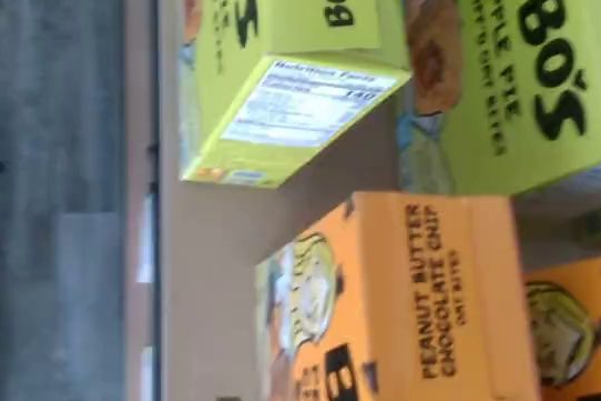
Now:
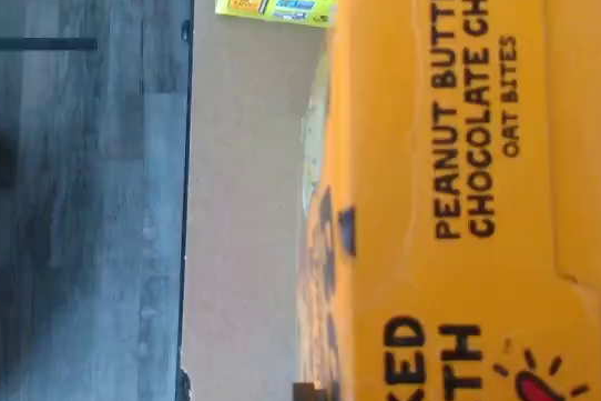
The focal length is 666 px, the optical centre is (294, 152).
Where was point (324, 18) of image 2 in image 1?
[270, 182]
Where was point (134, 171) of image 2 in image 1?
[45, 292]
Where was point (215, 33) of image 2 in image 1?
[180, 196]
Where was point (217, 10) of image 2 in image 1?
[183, 178]
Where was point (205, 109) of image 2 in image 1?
[176, 258]
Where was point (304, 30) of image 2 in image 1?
[253, 192]
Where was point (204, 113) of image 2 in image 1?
[175, 262]
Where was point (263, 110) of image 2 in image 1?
[223, 256]
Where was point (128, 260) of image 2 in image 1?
[39, 385]
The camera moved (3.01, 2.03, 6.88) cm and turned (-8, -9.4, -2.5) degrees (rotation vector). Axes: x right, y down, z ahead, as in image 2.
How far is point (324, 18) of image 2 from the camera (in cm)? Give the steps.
In image 1: (270, 182)
Lens distortion: small
Corrected for the turn = (270, 182) rotated by (8, 9.4, 2.5) degrees = (381, 90)
Parallax in y = 90 - 18 = 72 px
Pixels from centre = 90 - 152 = -62 px
Depth = (focal length * move down - pixels from centre * move ahead) / parallax = (666 * 2.03 - (-62) * 6.88) / 72 = (1351.98 - (-426.56)) / 72 = 1778.54 / 72 = 24.7 cm
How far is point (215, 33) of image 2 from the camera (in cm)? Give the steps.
In image 1: (180, 196)
Lens distortion: small
Corrected for the turn = (180, 196) rotated by (8, 9.4, 2.5) degrees = (291, 100)
Parallax in x = 291 - 215 = 76 px
Pixels from centre = 291 - 294 = -3 px
Depth = (focal length * move right - pixels from centre * move ahead) / parallax = (666 * 3.01 - (-3) * 6.88) / 76 = (2004.66 - (-20.64)) / 76 = 2025.3 / 76 = 26.6 cm
